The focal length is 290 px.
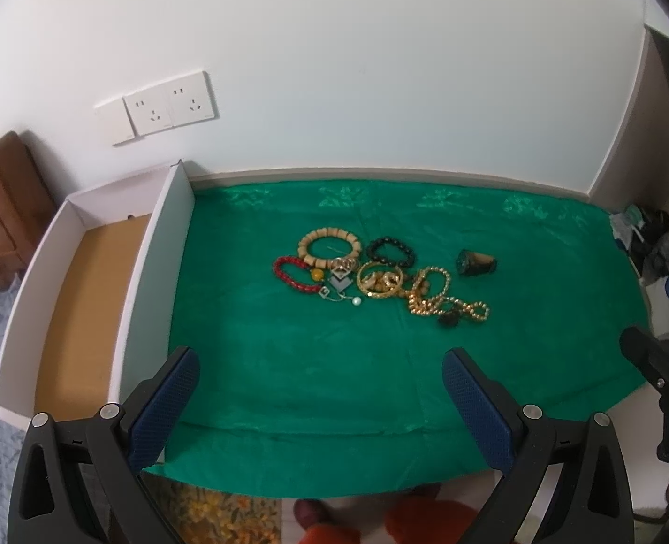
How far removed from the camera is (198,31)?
28.8cm

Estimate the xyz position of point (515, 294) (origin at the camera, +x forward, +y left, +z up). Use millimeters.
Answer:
(405, -297, -37)

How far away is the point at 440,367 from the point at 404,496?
2.799 feet

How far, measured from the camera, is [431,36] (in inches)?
12.44

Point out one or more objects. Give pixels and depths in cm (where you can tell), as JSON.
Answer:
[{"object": "green cloth", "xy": [322, 379], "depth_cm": 33.3}, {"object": "red bracelet", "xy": [285, 277]}, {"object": "open white box", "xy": [153, 285], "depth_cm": 33.1}, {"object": "wall", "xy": [369, 73], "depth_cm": 37.3}, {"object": "tan bead bracelet", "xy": [330, 247]}, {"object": "tangled gold necklace", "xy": [444, 301]}]

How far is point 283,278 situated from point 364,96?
31.8 cm

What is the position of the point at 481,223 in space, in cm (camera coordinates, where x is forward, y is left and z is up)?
(49.5, -28.0, 9.1)

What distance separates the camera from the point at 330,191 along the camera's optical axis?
50.7 centimetres

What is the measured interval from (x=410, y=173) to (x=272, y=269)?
308 mm

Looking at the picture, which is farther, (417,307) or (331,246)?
(331,246)

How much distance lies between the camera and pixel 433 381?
1.083 feet

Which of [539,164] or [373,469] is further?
[539,164]

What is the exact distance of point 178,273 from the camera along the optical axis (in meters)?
0.420

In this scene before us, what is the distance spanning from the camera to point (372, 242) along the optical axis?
45.7cm

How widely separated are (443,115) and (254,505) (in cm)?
128.5

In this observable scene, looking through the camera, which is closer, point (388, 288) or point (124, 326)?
point (124, 326)

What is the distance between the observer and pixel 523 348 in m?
0.350

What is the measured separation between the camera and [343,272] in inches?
16.52
